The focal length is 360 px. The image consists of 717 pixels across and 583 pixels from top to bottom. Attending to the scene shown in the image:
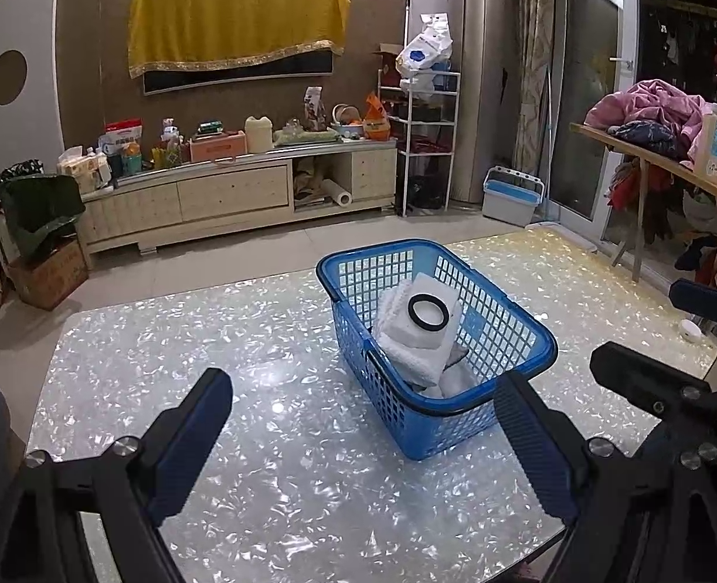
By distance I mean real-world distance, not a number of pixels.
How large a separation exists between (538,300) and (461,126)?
5.287ft

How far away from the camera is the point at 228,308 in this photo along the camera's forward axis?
0.570 meters

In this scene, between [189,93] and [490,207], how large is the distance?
178.6cm

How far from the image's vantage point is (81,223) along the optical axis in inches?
51.56

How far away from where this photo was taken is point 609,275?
0.676 metres

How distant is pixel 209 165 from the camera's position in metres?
1.445

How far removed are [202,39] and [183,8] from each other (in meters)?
0.210

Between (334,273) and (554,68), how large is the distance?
216.7 centimetres

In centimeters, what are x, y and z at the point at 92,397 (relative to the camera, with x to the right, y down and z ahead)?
(-37.1, 15.5, 38.6)

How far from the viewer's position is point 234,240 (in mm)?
1691

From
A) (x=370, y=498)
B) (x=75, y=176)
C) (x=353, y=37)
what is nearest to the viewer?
(x=370, y=498)

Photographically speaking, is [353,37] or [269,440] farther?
[353,37]

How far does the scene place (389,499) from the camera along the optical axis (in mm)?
318

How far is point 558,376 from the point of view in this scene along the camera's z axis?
1.468 feet

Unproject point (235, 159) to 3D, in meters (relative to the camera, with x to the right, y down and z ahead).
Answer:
(-0.561, -0.596, 1.492)

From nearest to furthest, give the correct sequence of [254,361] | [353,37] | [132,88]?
[254,361], [132,88], [353,37]

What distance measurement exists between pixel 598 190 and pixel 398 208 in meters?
1.229

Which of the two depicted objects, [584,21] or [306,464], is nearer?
[306,464]

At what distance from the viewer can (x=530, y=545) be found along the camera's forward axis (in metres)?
0.257

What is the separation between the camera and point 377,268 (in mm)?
485

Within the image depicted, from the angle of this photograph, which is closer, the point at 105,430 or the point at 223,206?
the point at 105,430

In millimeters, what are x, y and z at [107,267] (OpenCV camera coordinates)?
(-1237, -98, 1457)

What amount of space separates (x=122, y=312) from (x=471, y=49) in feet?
6.693
